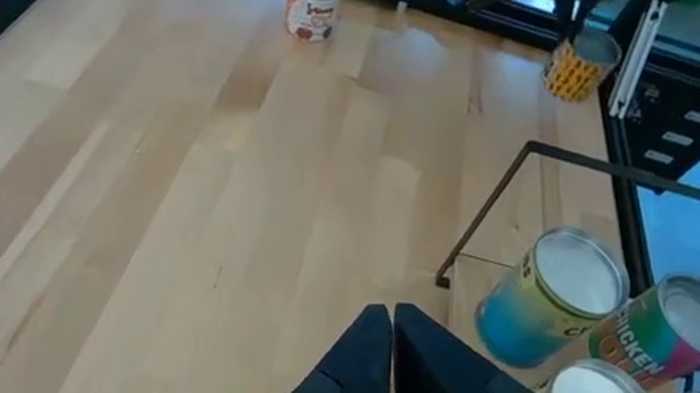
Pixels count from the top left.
For this image, determine the depth of point (62, 268).
1) 2.9 in
2) 9.1 in
3) 16.2 in
4) 5.1 in
3

the depth at the yellow can at (578, 66)?
1) 9.6 in
2) 16.0 in
3) 26.6 in
4) 44.2 in
3

I need to know which of point (578, 24) and point (605, 94) is farther from the camera.
1) point (605, 94)
2) point (578, 24)
1

closest to cam between point (104, 280) and point (637, 206)?
1) point (637, 206)
2) point (104, 280)
2

What is the distance between the camera and point (199, 16)?
1) 13.9 in
2) 25.7 in
2

